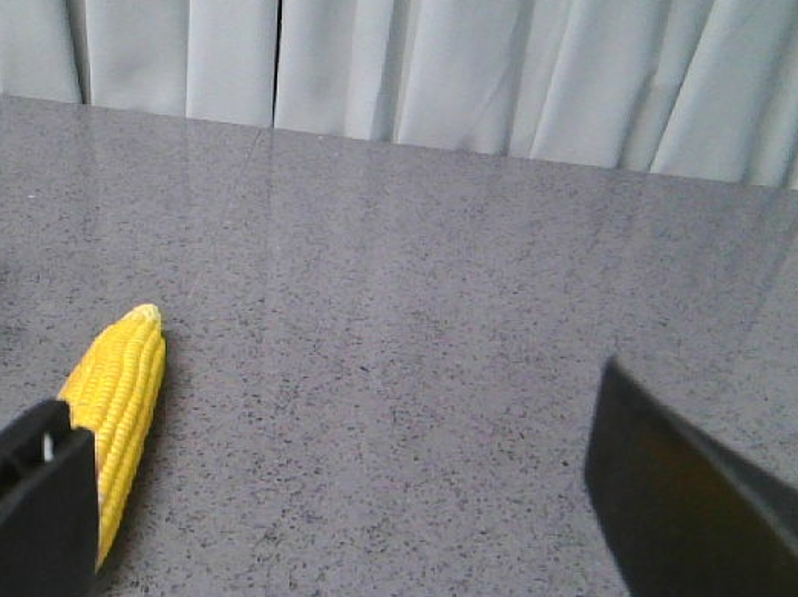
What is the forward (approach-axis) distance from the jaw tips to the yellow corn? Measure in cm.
22.5cm
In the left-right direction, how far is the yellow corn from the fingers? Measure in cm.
10.9cm to the left
